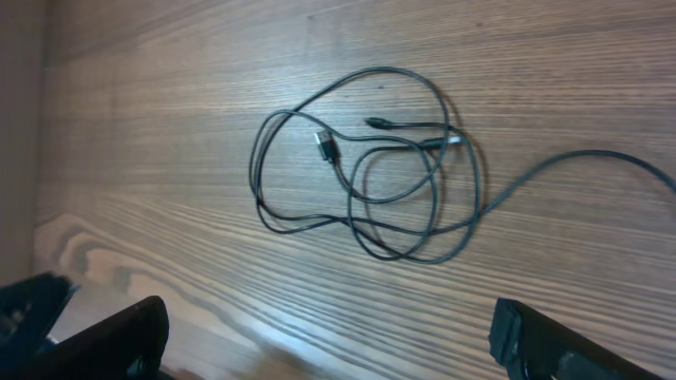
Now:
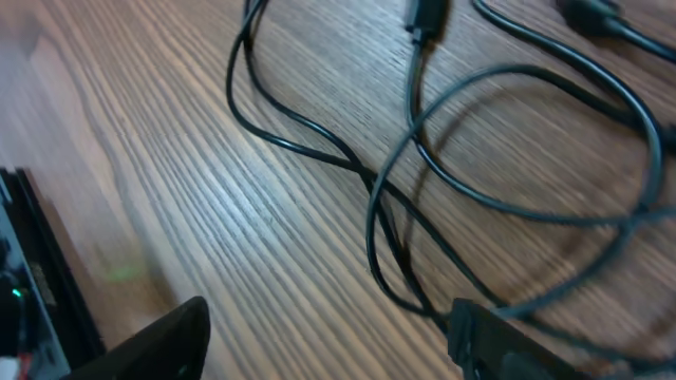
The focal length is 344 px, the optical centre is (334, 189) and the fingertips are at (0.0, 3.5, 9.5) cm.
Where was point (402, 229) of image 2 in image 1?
[372, 233]
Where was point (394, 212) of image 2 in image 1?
[364, 228]
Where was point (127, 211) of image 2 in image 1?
[239, 332]
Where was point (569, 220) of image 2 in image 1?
[417, 187]
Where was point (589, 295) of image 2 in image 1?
[446, 208]
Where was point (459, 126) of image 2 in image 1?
[367, 181]
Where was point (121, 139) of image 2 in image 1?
[215, 294]
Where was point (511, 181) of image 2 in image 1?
[396, 188]
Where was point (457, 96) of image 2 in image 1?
[358, 171]
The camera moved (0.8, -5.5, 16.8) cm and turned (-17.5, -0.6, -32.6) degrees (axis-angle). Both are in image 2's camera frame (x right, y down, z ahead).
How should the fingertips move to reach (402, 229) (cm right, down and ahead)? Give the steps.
In image 1: (372, 233)
Lens distortion: small
Corrected for the turn = (372, 233) rotated by (17.5, 0.6, 32.6) degrees = (375, 147)
Disparity in y = 147 - 229 = -82 px
Pixels from centre = 147 - 189 = -42 px
Depth = (focal length · move down - pixels from centre · move ahead) / disparity = (344 · (-5.5) - (-42) · 16.8) / (-82) = (-1892 - (-705.6)) / (-82) = -1186.4 / (-82) = 14.5 cm
Right of the camera = (x - centre x) · depth / focal length = (402 - 334) · 14.5 / 344 = 2.9 cm
Down from the camera = (y - centre y) · depth / focal length = (229 - 189) · 14.5 / 344 = 1.7 cm
Offset = (right, down, depth) - fingertips = (2.9, 1.7, 14.5) - (0.0, 3.5, 9.5) = (2.9, -1.8, 5.0) cm
Is that point where the fingertips would close? no
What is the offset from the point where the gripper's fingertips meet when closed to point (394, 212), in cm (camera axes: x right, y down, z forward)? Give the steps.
In image 1: (364, 228)
Lens distortion: small
Corrected for the turn = (364, 228) rotated by (17.5, 0.6, 32.6) degrees = (371, 139)
Disparity in y = 139 - 212 = -73 px
Pixels from centre = 139 - 189 = -50 px
Depth = (focal length · move down - pixels from centre · move ahead) / disparity = (344 · (-5.5) - (-50) · 16.8) / (-73) = (-1892 - (-840)) / (-73) = -1052 / (-73) = 14.4 cm
Right of the camera = (x - centre x) · depth / focal length = (394 - 334) · 14.4 / 344 = 2.5 cm
Down from the camera = (y - centre y) · depth / focal length = (212 - 189) · 14.4 / 344 = 1.0 cm
Offset = (right, down, depth) - fingertips = (2.5, 1.0, 14.4) - (0.0, 3.5, 9.5) = (2.5, -2.5, 4.9) cm
Is that point where the fingertips would close? no
